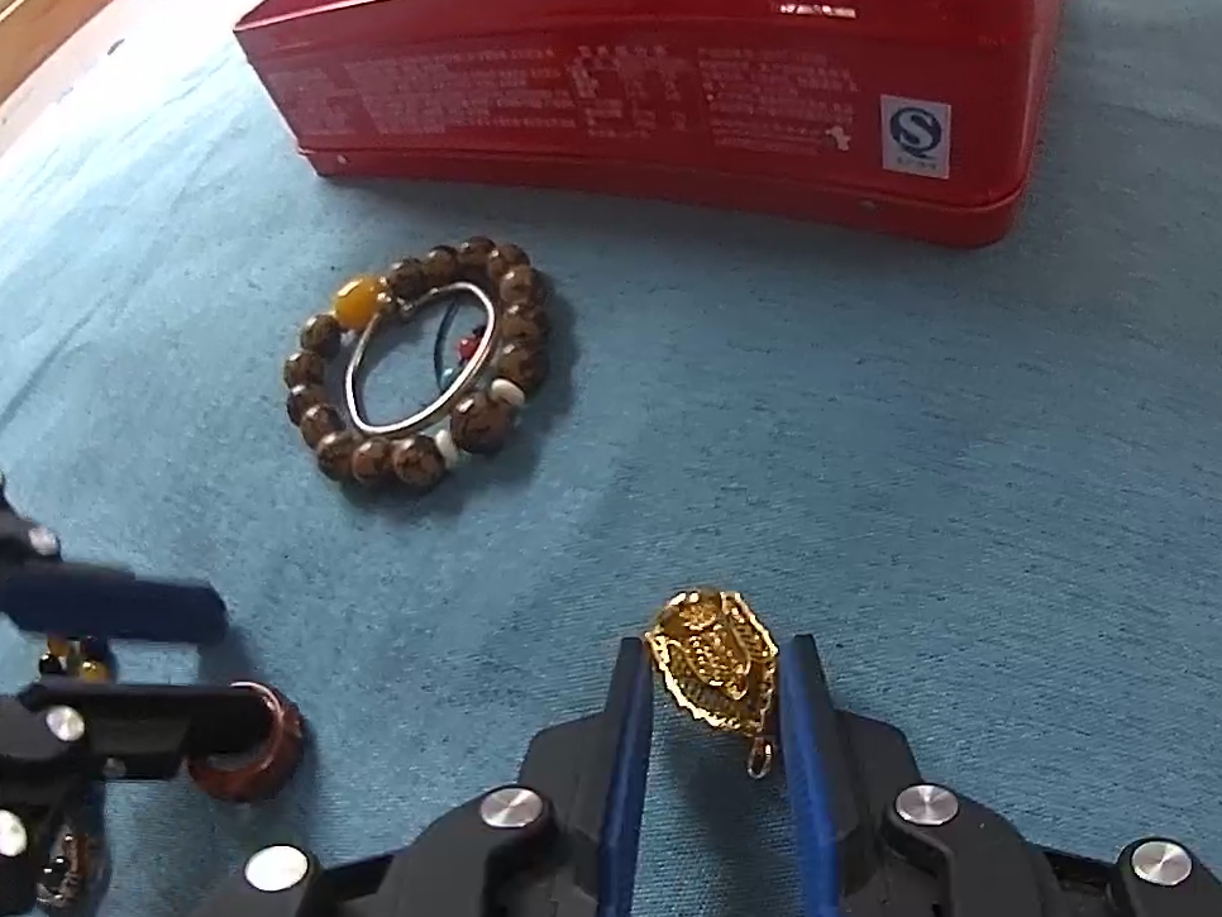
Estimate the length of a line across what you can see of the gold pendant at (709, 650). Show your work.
True span ≈ 2.8 cm
Edge pixels: (672, 599), (771, 734)
Apparent span = √((771 − 672)² + (734 − 599)²) = 167 px
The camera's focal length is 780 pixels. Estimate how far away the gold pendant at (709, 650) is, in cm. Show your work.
Distance from the camera = focal length × true span ÷ apparent span = 780 × 2.8 ÷ 167 = 13.1 cm
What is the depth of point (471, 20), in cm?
16.4
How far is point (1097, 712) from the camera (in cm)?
11.5
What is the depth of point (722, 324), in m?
0.171
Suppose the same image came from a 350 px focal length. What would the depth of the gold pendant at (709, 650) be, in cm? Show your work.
Distance from the camera = focal length × true span ÷ apparent span = 350 × 2.8 ÷ 167 = 5.9 cm
